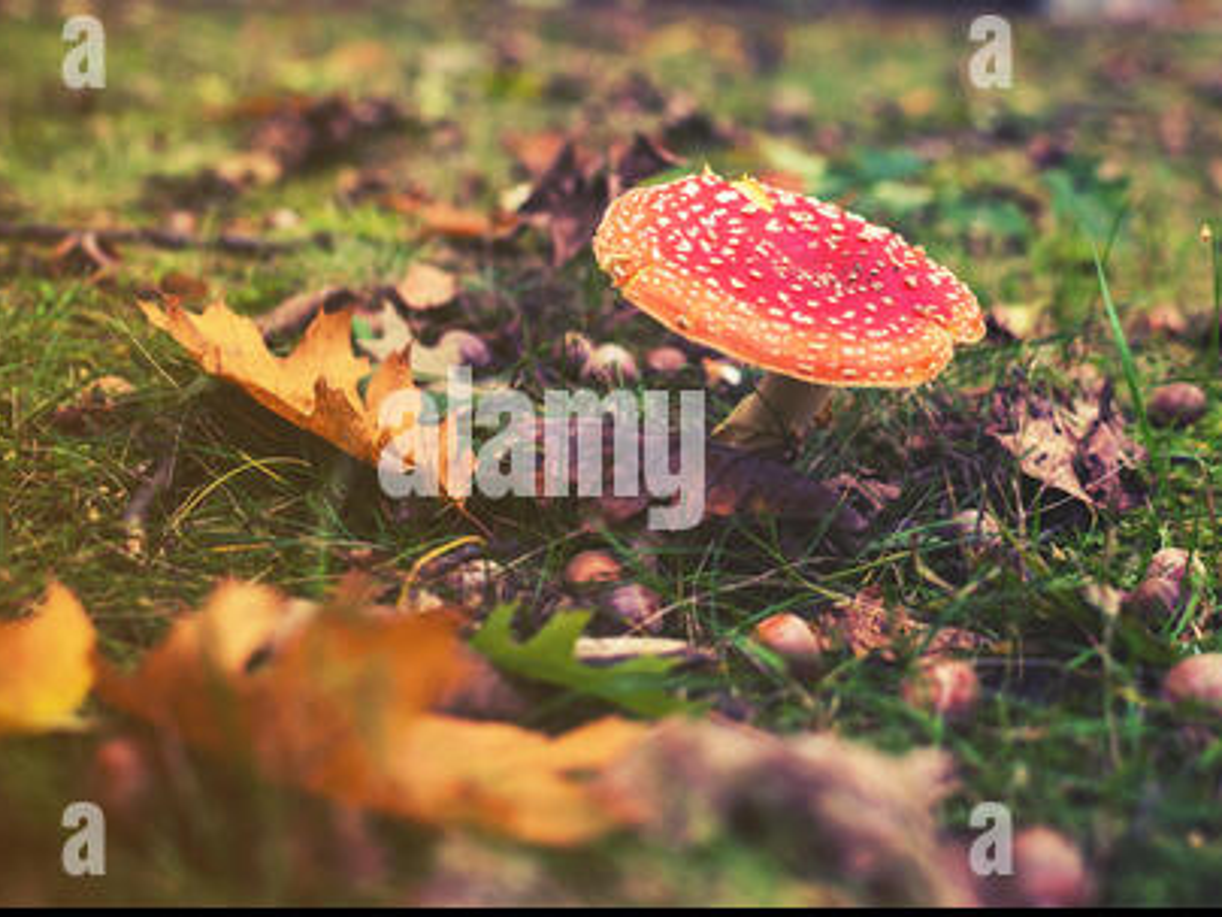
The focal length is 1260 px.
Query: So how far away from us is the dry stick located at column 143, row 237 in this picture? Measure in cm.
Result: 49.7 cm
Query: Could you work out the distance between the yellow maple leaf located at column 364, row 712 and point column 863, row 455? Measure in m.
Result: 0.211 m
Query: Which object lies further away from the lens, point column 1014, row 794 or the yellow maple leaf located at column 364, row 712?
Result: point column 1014, row 794
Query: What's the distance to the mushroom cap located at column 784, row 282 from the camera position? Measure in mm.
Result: 334 mm
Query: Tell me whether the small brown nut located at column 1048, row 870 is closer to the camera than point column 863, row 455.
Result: yes
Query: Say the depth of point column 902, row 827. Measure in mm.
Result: 233 mm
